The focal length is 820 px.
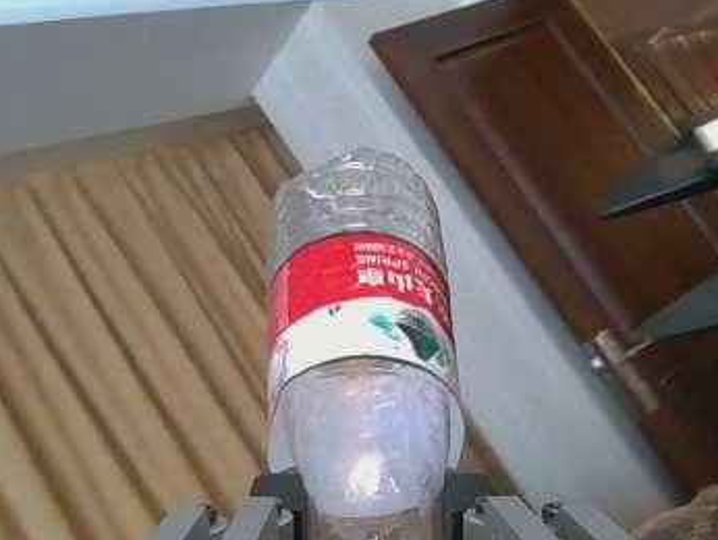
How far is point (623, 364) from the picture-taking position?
2.117 m

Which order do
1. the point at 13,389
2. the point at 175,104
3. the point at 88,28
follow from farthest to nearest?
the point at 175,104 > the point at 13,389 > the point at 88,28

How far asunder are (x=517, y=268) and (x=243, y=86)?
110.4cm

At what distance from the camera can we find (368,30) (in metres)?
2.517

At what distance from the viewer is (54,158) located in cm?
258.4

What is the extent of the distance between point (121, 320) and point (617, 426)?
1.468 meters

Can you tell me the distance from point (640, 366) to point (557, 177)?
0.570 m

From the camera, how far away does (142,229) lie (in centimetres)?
271.0

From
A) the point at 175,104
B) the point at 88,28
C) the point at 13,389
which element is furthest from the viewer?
the point at 175,104

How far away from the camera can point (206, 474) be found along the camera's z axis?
2.374 metres

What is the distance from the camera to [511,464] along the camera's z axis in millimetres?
2411

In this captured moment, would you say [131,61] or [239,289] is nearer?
[131,61]

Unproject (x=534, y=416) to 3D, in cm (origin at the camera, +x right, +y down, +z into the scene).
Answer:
(49.5, 41.5, 231.7)

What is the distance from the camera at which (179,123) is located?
113.94 inches

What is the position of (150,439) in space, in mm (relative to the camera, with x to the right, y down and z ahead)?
(-607, 493, 2342)

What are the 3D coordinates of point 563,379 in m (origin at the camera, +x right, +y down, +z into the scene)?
(0.549, 0.295, 2.210)

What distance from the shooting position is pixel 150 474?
228.9cm

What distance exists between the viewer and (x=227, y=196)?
118.33 inches

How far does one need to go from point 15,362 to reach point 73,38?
91.0 centimetres

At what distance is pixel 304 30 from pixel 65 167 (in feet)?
2.959

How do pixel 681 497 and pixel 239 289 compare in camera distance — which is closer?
pixel 681 497

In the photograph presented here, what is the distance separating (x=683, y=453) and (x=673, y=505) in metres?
0.137

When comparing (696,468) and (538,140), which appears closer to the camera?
(696,468)
